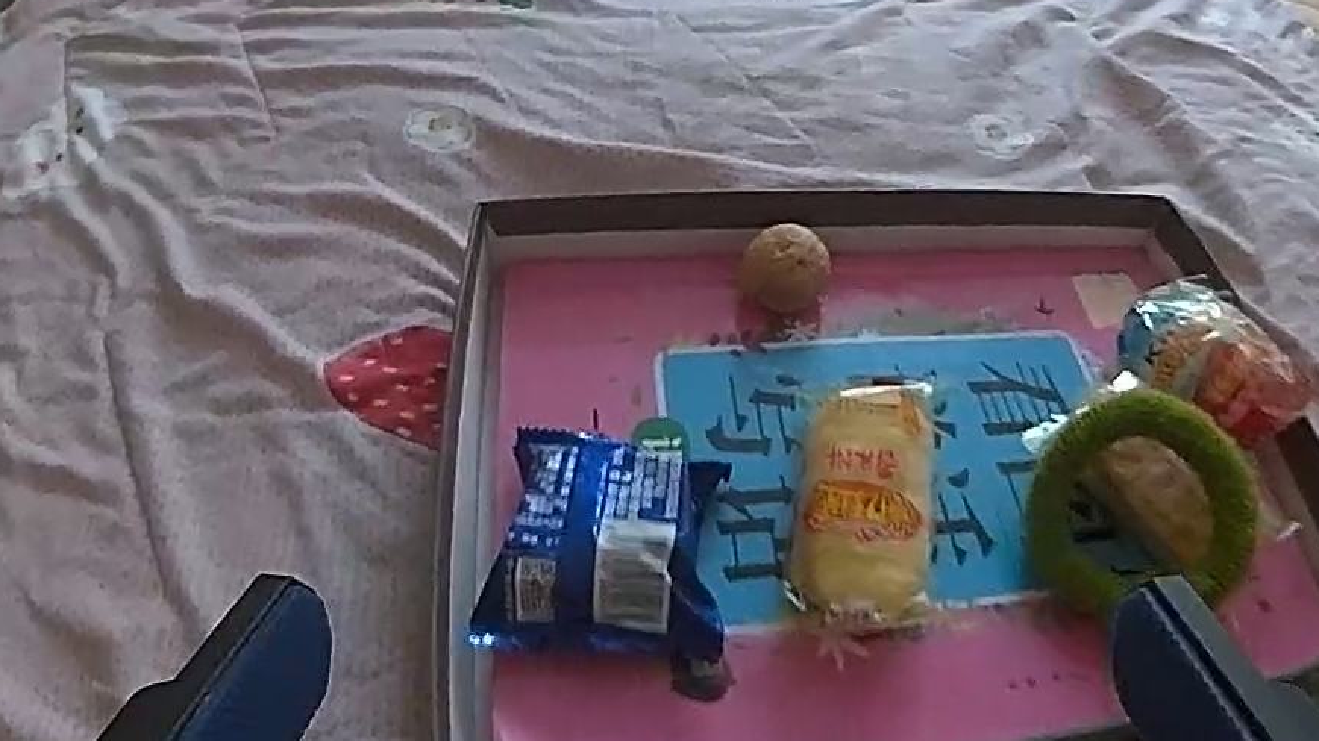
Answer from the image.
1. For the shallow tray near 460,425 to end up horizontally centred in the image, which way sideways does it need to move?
right
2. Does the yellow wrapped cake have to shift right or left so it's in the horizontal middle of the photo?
left
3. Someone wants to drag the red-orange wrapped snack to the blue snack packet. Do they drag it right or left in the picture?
left
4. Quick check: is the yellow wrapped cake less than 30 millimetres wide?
no
